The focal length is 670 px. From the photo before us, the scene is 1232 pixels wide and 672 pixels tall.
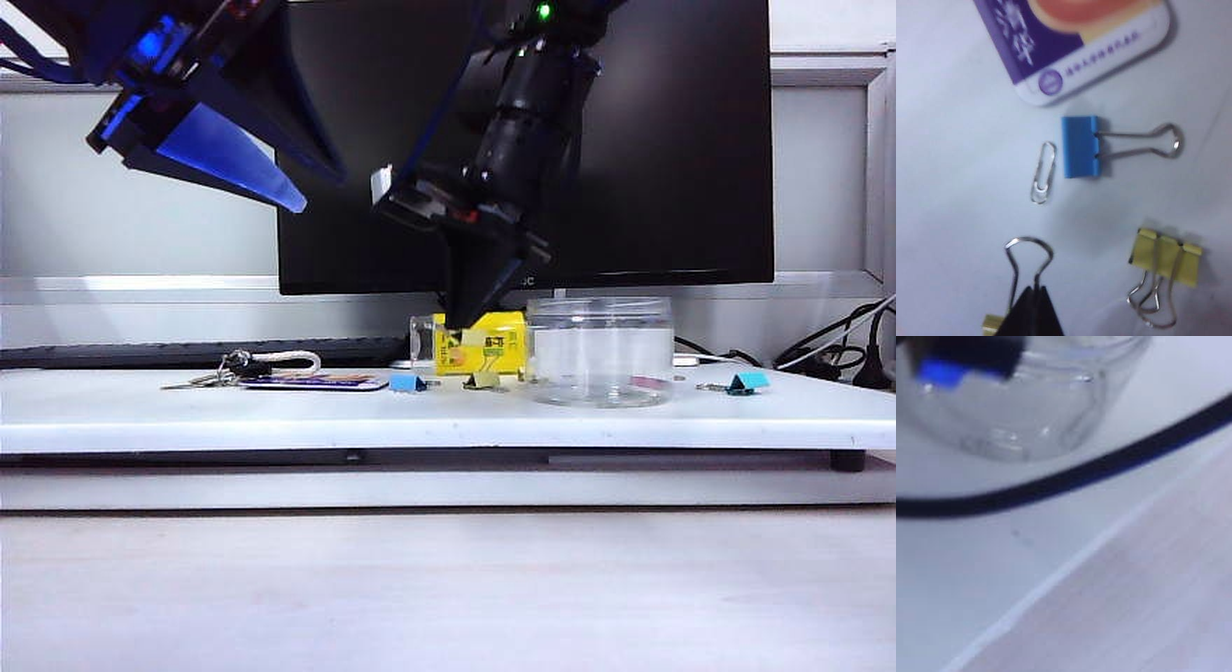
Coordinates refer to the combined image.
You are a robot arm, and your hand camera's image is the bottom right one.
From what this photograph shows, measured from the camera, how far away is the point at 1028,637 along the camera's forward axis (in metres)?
0.312

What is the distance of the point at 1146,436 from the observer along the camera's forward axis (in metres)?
0.304

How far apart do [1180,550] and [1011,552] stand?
125mm

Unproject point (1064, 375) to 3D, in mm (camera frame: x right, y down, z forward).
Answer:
(0, -57, 302)

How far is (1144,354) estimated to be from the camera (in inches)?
13.24

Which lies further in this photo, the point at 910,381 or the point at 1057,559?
the point at 910,381

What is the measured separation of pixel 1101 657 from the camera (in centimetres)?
31.8

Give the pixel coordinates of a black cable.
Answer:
(1106,460)

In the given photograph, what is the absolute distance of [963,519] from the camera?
0.265 meters

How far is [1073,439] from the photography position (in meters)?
0.300

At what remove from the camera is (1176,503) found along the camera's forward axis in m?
0.374

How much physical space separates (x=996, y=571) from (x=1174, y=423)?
113 mm

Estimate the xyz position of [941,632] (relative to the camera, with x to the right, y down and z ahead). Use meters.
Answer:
(-0.044, 0.047, 0.241)

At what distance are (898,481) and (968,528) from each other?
34 mm

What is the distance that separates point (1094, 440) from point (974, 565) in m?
0.084

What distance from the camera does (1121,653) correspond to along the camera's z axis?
1.056ft
